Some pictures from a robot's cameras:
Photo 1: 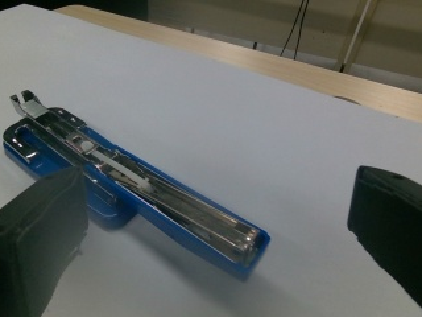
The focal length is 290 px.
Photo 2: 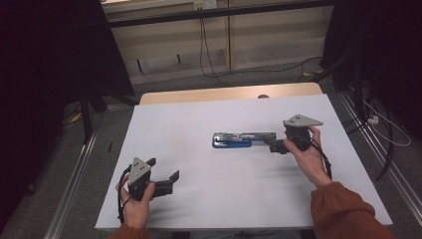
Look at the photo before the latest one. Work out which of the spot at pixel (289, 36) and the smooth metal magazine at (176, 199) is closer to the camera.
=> Comparing the spot at pixel (289, 36) and the smooth metal magazine at (176, 199), the smaller distance from the camera belongs to the smooth metal magazine at (176, 199).
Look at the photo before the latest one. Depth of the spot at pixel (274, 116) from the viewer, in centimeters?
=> Measured from the camera, the spot at pixel (274, 116) is 26.7 centimeters away.
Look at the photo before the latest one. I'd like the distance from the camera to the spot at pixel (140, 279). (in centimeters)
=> The camera's distance to the spot at pixel (140, 279) comes out to 15.4 centimeters.
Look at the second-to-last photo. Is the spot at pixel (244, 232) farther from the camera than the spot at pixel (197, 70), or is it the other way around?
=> Of the spot at pixel (244, 232) and the spot at pixel (197, 70), the camera is farther from the spot at pixel (197, 70).
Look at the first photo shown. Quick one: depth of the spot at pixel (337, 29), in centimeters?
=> The z-distance from the camera to the spot at pixel (337, 29) is 122.8 centimeters.
